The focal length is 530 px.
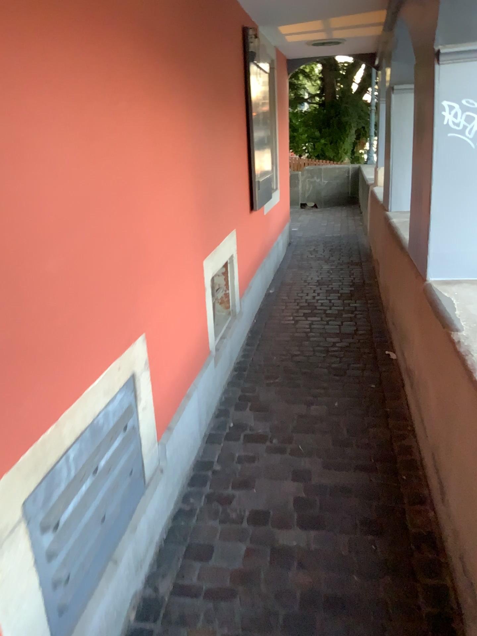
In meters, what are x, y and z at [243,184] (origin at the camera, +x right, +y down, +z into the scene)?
(0.04, -0.94, 3.93)

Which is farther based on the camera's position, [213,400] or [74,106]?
[213,400]

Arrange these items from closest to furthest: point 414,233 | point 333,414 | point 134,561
point 134,561 → point 414,233 → point 333,414

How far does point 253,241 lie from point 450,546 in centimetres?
303

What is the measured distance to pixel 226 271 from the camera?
329 centimetres

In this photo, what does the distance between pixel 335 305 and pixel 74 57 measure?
3.31 metres

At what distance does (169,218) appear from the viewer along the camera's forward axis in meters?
2.12

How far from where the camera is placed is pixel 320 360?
3.37m

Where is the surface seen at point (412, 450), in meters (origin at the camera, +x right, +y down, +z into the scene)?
(0.78, 0.62, 2.37)

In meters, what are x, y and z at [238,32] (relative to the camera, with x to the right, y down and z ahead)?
(0.01, -1.86, 3.55)

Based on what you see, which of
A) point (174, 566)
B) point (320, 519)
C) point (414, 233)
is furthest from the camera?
point (414, 233)

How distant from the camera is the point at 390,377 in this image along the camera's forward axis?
10.0 feet

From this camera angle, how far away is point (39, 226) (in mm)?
1162

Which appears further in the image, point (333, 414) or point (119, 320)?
point (333, 414)

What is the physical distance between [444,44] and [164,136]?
44.0 inches

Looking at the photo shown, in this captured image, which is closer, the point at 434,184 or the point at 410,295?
the point at 434,184

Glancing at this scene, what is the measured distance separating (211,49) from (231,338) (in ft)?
5.54

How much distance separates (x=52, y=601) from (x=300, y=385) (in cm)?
203

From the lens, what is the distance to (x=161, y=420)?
2004mm

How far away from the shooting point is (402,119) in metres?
4.05

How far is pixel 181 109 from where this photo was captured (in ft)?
7.63

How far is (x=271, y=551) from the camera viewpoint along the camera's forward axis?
72.4 inches

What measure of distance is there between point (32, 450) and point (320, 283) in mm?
4080
